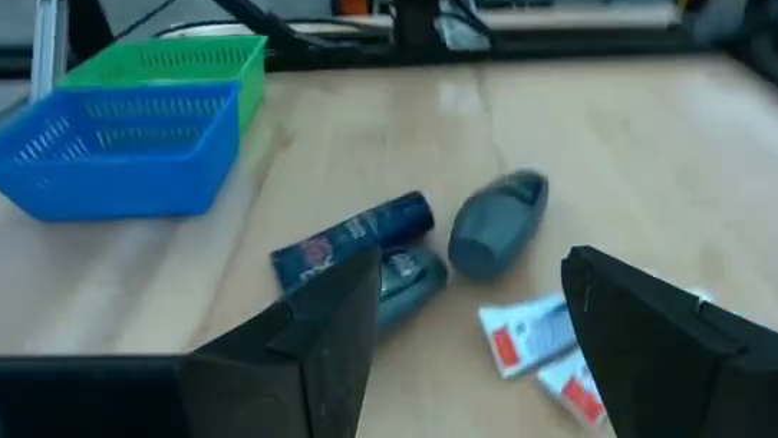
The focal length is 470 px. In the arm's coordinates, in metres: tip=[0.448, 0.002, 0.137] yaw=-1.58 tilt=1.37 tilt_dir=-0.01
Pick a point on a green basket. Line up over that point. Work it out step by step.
Green basket: at (224, 58)
Going straight down, the gripper lands: below the image
Gap right in the image ≈ -0.207 m
Gap up in the image ≈ 0.364 m
Image right, in the arm's axes = (cos(yaw), sin(yaw)) = (cos(-1.58), sin(-1.58)) = (-0.009, -1.000)
Image up, in the arm's axes = (-sin(yaw), cos(yaw)) = (1.000, -0.009)
Move = gap right × image right + gap up × image up = -0.207 × (-0.009, -1.000) + 0.364 × (1.000, -0.009) = (0.366, 0.204) m
Goal = tip + move = (0.448, 0.002) + (0.366, 0.204) = (0.814, 0.206) m
Distance to move = √(0.366² + 0.204²) = 0.419 m
Already lined up (within 0.02 m)? 0.419 ≥ 0.02, so no
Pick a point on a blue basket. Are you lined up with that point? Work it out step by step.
Blue basket: at (102, 167)
Going straight down, the gripper lands: below the image
Gap right in the image ≈ -0.215 m
Gap up in the image ≈ 0.168 m
Image right, in the arm's axes = (cos(yaw), sin(yaw)) = (cos(-1.58), sin(-1.58)) = (-0.009, -1.000)
Image up, in the arm's axes = (-sin(yaw), cos(yaw)) = (1.000, -0.009)
Move = gap right × image right + gap up × image up = -0.215 × (-0.009, -1.000) + 0.168 × (1.000, -0.009) = (0.170, 0.213) m
Goal = tip + move = (0.448, 0.002) + (0.170, 0.213) = (0.618, 0.215) m
Distance to move = √(0.170² + 0.213²) = 0.273 m
Lined up (within 0.02 m)? 0.273 ≥ 0.02, so no
